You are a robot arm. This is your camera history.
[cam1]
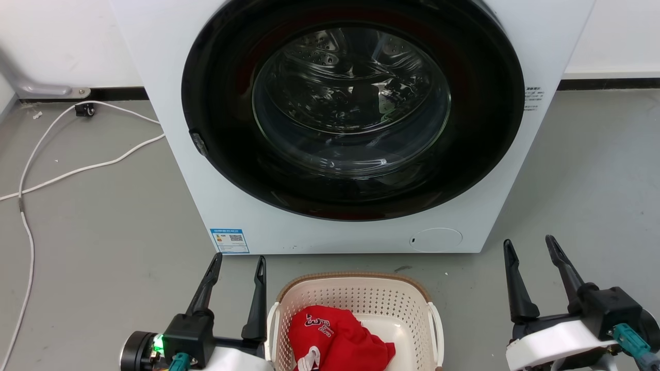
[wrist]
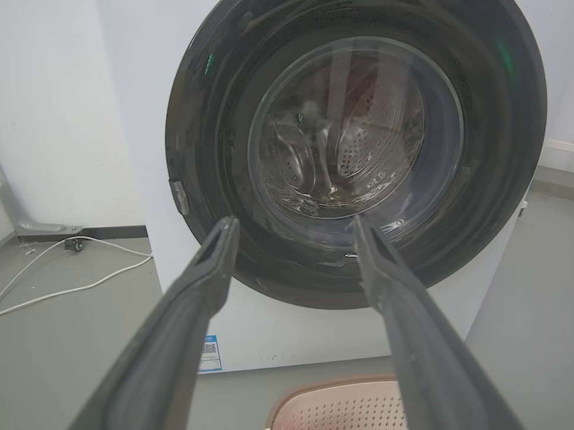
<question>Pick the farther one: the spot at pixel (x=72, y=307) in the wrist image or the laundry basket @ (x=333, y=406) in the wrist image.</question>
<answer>the spot at pixel (x=72, y=307) in the wrist image</answer>
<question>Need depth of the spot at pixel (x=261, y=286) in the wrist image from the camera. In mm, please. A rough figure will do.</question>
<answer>approx. 481 millimeters</answer>
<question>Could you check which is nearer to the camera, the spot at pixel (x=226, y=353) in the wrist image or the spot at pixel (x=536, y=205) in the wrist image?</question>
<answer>the spot at pixel (x=226, y=353) in the wrist image</answer>
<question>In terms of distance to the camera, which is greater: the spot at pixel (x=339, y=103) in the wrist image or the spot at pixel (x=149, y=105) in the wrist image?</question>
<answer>the spot at pixel (x=339, y=103) in the wrist image</answer>
